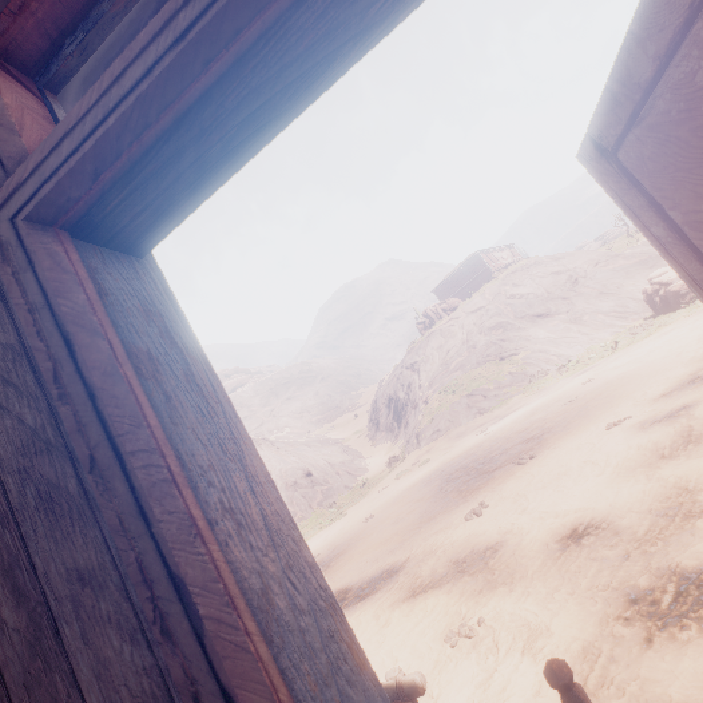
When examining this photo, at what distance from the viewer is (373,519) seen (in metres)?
15.6

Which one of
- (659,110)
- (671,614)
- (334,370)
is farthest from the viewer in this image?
(334,370)

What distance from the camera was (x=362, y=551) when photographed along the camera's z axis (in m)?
12.0

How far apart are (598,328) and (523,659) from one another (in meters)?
27.6

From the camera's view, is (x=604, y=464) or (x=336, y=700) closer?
(x=336, y=700)

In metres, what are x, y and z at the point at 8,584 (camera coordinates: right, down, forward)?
(-0.70, 0.48, 0.85)

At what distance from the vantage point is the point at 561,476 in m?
8.43

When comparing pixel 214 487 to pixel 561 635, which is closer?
pixel 214 487

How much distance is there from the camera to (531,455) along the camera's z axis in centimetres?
1105

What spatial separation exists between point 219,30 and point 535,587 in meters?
6.22

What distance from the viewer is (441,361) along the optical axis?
113ft

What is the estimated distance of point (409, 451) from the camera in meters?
27.9

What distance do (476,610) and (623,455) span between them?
393 centimetres

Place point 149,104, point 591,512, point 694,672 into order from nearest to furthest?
point 149,104 → point 694,672 → point 591,512

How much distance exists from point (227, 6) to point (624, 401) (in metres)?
12.7

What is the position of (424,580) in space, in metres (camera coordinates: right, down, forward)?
(1.24, 3.94, 7.49)

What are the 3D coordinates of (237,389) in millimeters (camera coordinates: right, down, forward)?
(-19272, 6401, 70990)

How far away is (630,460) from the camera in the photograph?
7207 mm

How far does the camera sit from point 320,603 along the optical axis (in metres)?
0.82

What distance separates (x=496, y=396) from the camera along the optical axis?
81.4 feet

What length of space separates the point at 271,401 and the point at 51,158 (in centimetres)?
6564

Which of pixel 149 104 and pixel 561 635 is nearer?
pixel 149 104

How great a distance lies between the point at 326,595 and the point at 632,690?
3.75 m
